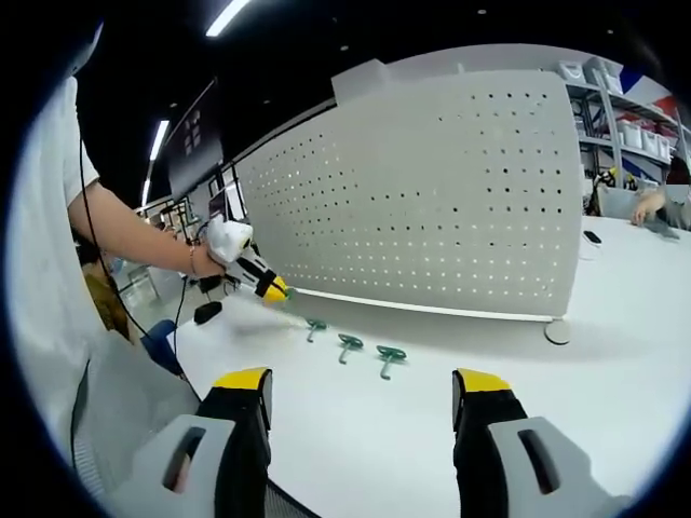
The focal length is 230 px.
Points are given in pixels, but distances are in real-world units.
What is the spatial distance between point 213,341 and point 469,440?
1.722 ft

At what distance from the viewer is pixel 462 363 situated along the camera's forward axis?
0.263 meters

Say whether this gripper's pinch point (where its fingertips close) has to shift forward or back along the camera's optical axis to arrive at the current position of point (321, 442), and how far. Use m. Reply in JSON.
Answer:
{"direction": "forward", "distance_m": 0.067}

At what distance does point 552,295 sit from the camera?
0.828 ft

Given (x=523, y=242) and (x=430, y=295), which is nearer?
(x=523, y=242)

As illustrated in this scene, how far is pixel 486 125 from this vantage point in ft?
0.716

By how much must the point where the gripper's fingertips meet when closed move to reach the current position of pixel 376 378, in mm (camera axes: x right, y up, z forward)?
(13, -94, 149)

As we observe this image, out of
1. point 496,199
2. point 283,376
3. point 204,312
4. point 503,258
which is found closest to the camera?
point 496,199

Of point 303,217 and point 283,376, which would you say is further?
point 303,217

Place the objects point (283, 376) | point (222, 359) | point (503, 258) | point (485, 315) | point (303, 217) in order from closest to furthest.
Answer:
point (503, 258) < point (283, 376) < point (485, 315) < point (222, 359) < point (303, 217)

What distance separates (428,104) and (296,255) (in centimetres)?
41.7

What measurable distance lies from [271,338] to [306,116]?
13.826ft

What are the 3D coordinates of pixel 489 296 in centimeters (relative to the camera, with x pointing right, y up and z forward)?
(20.7, -4.8, 31.5)

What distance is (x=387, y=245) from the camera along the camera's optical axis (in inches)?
15.00

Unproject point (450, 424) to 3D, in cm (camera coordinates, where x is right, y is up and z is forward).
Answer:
(9.8, -16.9, 18.5)

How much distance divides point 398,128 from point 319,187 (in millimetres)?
185

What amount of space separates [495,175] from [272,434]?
0.430 meters

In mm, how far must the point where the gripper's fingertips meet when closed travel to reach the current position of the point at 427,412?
152

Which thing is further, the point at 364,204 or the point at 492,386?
the point at 364,204

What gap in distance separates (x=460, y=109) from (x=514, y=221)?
167 millimetres

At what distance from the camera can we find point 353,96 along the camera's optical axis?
93.88 inches

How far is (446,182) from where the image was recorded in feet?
0.932

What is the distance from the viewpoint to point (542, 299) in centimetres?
26.4

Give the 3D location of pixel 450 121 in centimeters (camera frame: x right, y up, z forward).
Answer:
(12.3, 19.1, 24.1)

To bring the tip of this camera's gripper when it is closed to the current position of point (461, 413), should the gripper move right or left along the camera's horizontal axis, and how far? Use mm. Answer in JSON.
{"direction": "right", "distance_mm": 31}

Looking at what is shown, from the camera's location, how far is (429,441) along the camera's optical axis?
17.3 centimetres

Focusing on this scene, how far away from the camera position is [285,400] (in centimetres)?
26.0
